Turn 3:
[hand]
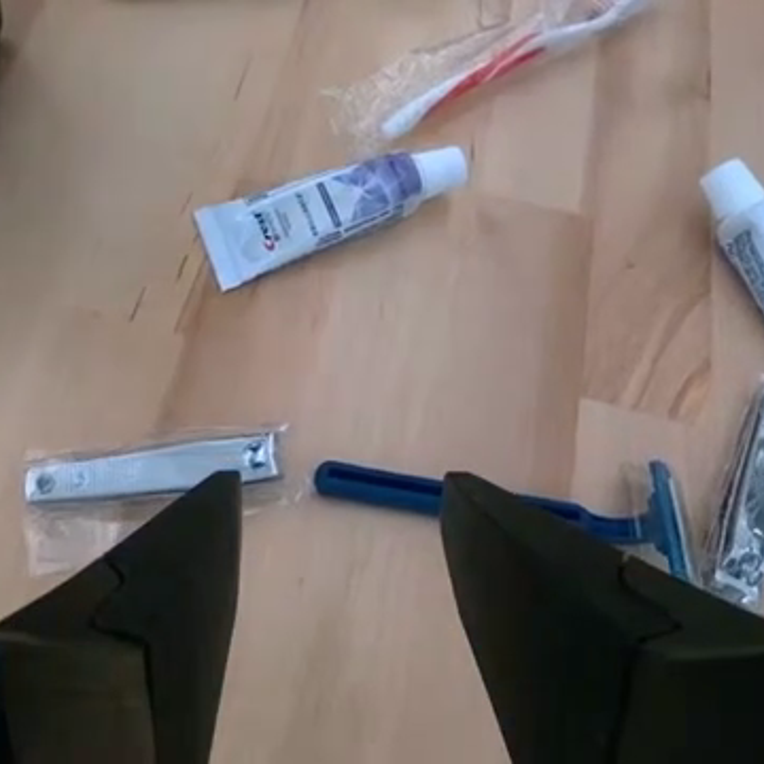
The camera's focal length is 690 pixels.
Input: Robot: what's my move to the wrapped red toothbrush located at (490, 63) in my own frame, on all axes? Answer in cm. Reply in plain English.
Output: 7.6 centimetres to the right, 8.6 centimetres up and 21.9 centimetres forward to reach the wrapped red toothbrush located at (490, 63).
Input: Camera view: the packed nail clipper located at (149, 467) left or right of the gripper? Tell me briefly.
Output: Left, judging by the image.
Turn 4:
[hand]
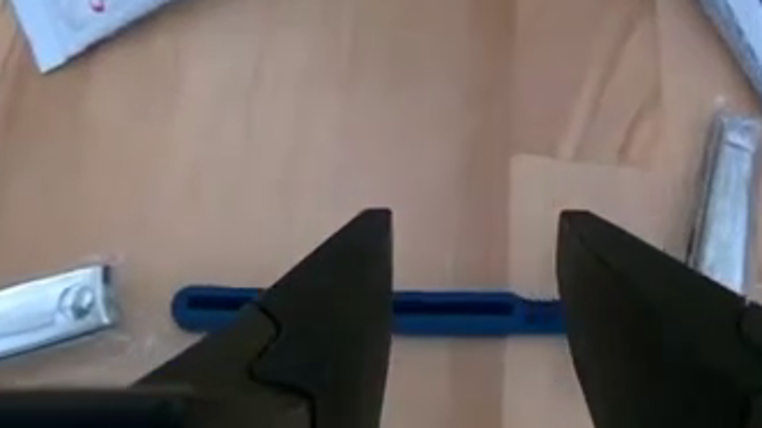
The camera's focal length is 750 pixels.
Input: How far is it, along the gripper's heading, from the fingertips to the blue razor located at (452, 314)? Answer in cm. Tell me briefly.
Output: It's 6.3 centimetres.
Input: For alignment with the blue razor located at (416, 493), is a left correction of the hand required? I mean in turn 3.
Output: no
